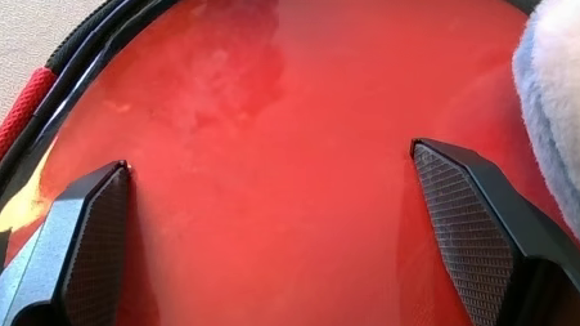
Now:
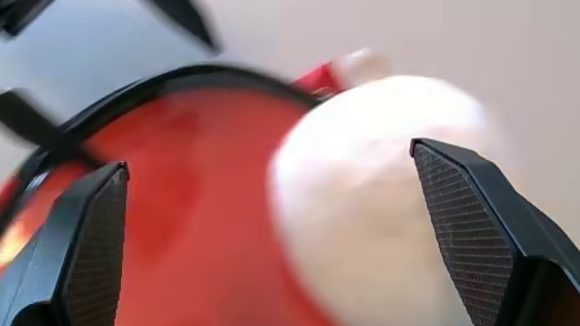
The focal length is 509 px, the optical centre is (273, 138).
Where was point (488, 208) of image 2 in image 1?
on the gripper
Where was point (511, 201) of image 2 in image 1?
on the gripper
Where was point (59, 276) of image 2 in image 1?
on the gripper
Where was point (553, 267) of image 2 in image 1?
on the gripper
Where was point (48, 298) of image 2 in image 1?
on the gripper
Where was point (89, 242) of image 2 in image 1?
on the gripper
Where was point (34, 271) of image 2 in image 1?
on the gripper
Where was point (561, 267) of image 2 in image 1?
on the gripper
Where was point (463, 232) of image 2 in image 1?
on the gripper
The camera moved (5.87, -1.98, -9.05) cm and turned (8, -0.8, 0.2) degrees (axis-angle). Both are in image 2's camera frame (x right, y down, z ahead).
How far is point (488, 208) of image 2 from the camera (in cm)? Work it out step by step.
Same point in image 1: it moves with the camera, so can't triangulate
Estimated depth ≈ 9.6 cm
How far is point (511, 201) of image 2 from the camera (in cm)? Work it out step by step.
Same point in image 1: it moves with the camera, so can't triangulate
Estimated depth ≈ 9.6 cm
